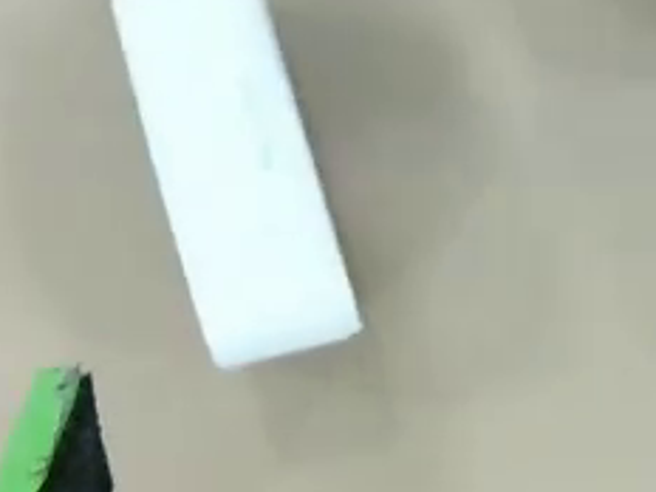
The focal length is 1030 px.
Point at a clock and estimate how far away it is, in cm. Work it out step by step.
Location: (230, 154)
Endpoints: (157, 177), (304, 134)
Apparent span = sqrt((304 - 157)^2 + (177 - 134)^2) = 153 px
Real span ≈ 4.7 cm
Depth = focal length * real span / apparent span = 1030 * 4.7 / 153 = 31.6 cm
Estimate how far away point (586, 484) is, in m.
0.365
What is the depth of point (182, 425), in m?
0.363
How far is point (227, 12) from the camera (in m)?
0.319
